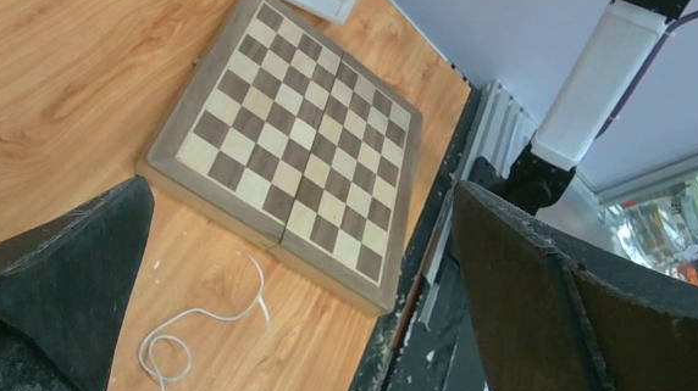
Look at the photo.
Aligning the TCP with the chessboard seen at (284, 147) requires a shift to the left.
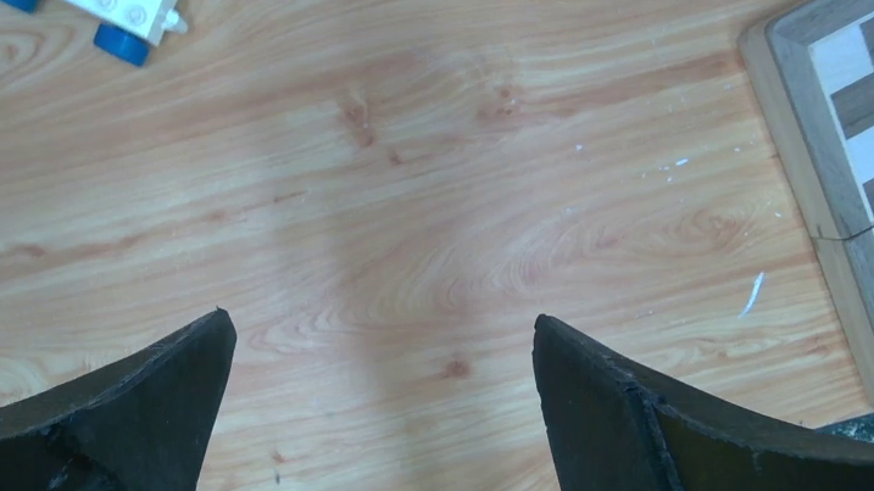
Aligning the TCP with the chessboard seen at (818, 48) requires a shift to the right.
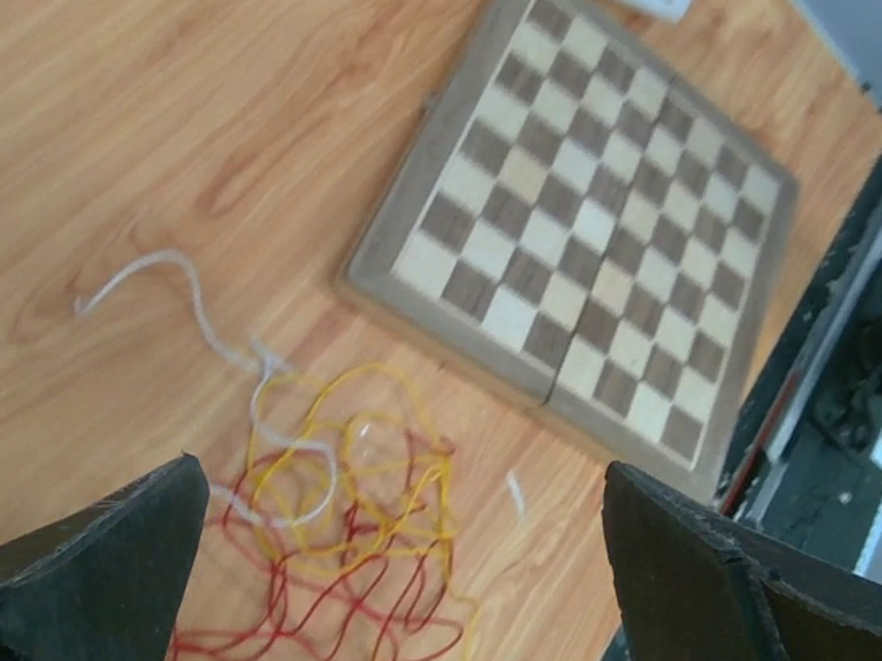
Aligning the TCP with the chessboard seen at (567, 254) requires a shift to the right.
